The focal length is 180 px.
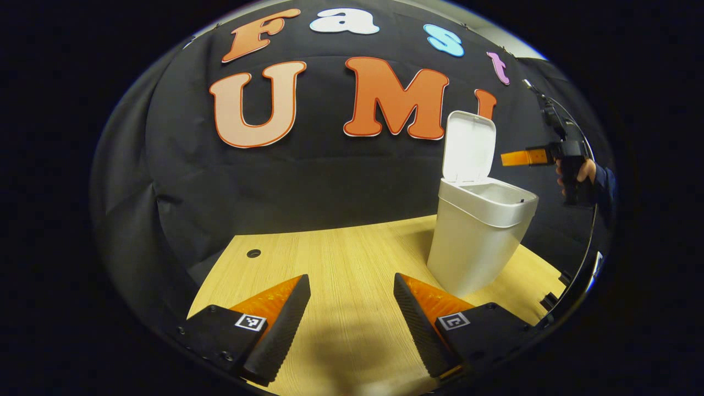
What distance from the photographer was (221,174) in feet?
1.475

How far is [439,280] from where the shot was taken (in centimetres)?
39.6

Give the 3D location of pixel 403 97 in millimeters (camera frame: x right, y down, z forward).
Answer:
(164, -375, 448)

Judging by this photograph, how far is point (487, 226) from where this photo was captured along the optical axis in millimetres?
242

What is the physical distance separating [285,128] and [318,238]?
0.422 m

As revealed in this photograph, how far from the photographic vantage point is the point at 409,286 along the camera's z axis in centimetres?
11.6

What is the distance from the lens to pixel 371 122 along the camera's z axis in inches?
18.72

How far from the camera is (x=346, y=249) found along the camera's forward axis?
0.534 meters

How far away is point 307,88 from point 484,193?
62.4cm

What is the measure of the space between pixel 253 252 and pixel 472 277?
64.8 cm

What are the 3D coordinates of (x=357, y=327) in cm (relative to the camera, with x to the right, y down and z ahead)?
(1.2, 29.3, 27.5)

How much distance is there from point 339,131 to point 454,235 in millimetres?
435

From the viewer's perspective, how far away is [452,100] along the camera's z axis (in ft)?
1.550

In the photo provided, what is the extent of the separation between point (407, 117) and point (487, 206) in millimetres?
406

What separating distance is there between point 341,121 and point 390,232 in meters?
0.460

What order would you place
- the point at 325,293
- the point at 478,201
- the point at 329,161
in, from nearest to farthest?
the point at 478,201 < the point at 325,293 < the point at 329,161

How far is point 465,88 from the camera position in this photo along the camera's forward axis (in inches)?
17.57

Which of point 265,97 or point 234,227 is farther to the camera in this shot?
point 234,227

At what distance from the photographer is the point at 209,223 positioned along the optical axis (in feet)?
1.594

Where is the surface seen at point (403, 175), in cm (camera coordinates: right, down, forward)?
(18.2, -10.5, 59.2)

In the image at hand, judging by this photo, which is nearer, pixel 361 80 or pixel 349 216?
pixel 361 80

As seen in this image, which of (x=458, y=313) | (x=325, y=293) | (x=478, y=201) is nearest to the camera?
(x=458, y=313)

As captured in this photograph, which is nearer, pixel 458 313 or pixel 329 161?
pixel 458 313
